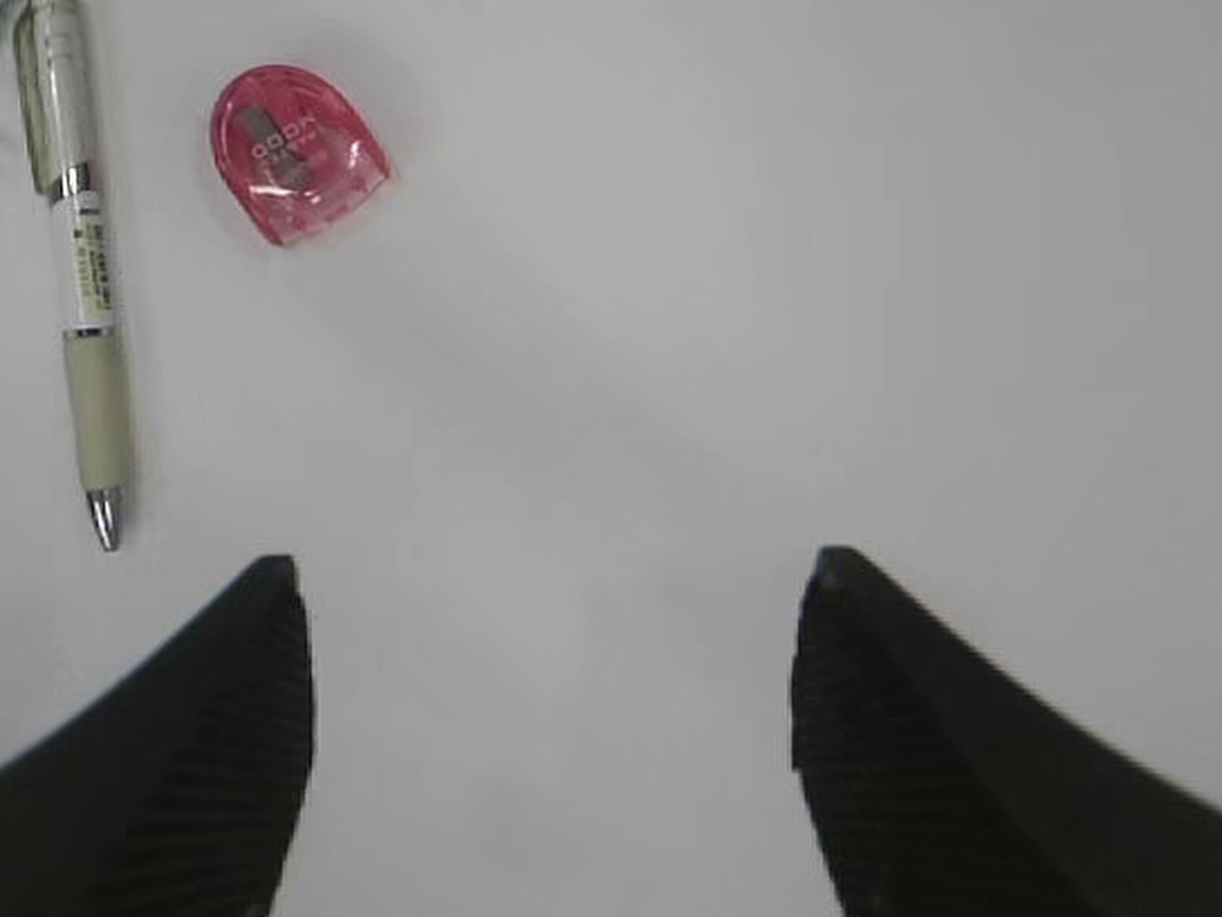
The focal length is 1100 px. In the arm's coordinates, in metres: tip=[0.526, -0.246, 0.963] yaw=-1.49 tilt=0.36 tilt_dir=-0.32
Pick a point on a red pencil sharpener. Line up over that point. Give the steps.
Red pencil sharpener: at (299, 158)
Where the gripper would land: (441, 385)
Error right in the image ≈ -0.035 m
Error up in the image ≈ 0.059 m
Image right, in the arm's axes = (cos(yaw), sin(yaw)) = (cos(-1.49), sin(-1.49)) = (0.081, -0.997)
Image up, in the arm's axes = (-sin(yaw), cos(yaw)) = (0.997, 0.081)
Move = error right × image right + error up × image up = -0.035 × (0.081, -0.997) + 0.059 × (0.997, 0.081) = (0.056, 0.040) m
Target = tip + move = (0.526, -0.246) + (0.056, 0.040) = (0.582, -0.206) m
Length of the move = √(0.056² + 0.040²) = 0.069 m
Lined up already (within 0.02 m)? 0.069 ≥ 0.02, so no
